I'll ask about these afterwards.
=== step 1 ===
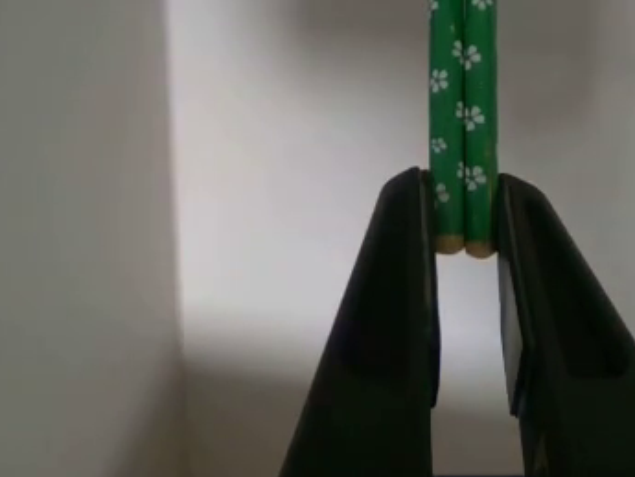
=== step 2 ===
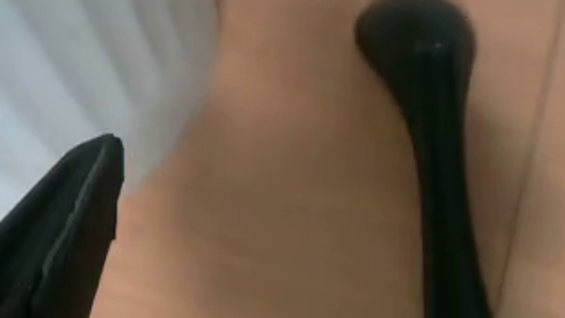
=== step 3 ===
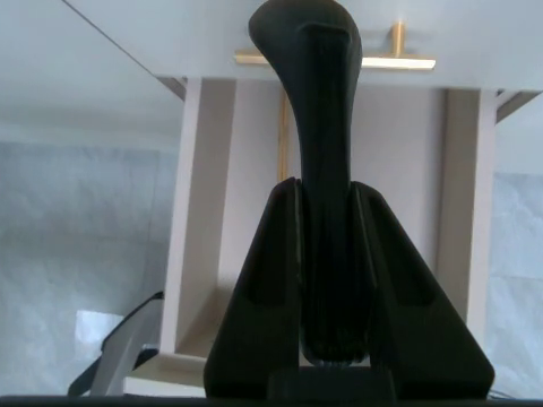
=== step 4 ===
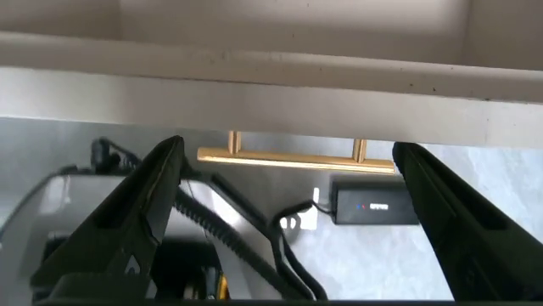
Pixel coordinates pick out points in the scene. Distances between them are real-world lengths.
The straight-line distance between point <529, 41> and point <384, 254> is 680 mm.
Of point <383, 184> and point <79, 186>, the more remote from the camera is point <383, 184>.
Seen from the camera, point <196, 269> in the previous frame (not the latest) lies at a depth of 476 mm.
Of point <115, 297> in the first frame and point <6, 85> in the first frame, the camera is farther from point <115, 297> in the first frame.
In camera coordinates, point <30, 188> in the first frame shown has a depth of 156 mm.
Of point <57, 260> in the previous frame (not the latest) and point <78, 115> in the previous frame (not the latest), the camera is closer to point <78, 115> in the previous frame (not the latest).
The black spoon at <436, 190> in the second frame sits 216 mm from the camera.
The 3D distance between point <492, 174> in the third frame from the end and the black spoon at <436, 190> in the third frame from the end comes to 40 mm.
